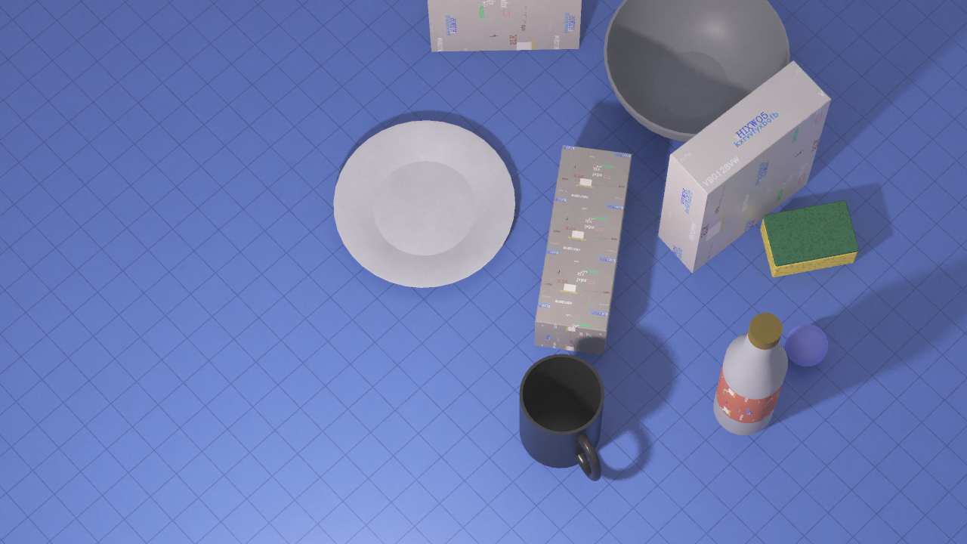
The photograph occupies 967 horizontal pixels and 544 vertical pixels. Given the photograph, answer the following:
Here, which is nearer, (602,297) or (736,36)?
(602,297)

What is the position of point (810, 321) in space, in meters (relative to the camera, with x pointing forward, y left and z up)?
(2.372, -0.333, -0.050)

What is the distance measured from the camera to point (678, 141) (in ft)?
8.030

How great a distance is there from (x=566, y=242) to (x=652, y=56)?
0.868ft

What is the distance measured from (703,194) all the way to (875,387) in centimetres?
29.8

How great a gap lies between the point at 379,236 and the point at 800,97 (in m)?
0.464

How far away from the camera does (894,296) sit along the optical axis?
2.381 metres

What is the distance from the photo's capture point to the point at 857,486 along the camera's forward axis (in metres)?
2.308

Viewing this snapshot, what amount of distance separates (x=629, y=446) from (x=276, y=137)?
1.634 ft

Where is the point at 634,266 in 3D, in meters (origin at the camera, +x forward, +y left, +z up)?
(2.397, -0.155, 0.006)

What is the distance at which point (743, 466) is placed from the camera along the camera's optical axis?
231.7cm

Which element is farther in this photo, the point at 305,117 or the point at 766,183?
the point at 305,117

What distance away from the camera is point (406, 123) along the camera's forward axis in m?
2.440

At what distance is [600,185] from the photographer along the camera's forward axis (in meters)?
2.352

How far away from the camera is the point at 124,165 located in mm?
2446

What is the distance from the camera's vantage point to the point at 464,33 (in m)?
2.451

